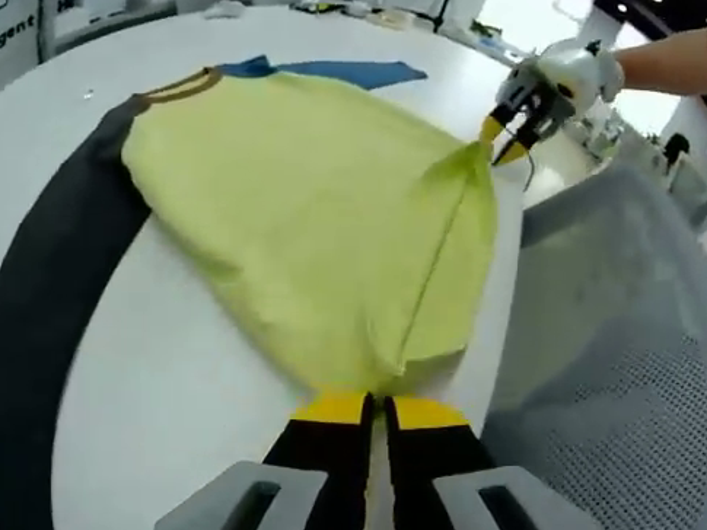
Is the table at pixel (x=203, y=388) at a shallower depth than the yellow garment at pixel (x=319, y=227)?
Yep.
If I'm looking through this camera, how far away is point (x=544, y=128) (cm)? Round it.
Roughly 30 centimeters.
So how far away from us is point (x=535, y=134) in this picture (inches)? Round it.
Roughly 12 inches.
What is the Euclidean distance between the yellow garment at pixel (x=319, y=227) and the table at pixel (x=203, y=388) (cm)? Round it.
Roughly 13 centimeters.
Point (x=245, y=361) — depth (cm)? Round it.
Roughly 15 centimeters.
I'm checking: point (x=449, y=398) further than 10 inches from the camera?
Nope.
